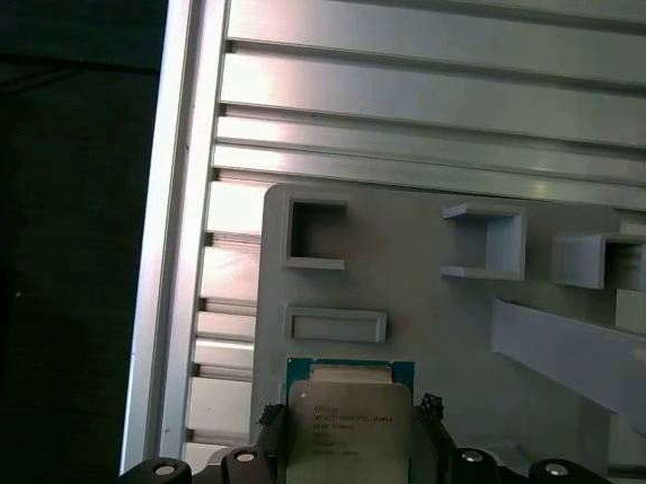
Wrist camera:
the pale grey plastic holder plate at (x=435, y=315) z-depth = 26.8 centimetres
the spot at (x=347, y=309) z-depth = 26.6 centimetres
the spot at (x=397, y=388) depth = 15.3 centimetres
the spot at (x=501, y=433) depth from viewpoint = 26.9 centimetres
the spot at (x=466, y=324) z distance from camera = 26.8 centimetres
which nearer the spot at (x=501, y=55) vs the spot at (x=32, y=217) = the spot at (x=501, y=55)
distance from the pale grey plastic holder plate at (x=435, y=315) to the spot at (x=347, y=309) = 5.3 centimetres
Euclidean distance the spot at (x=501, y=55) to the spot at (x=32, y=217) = 115.7 centimetres
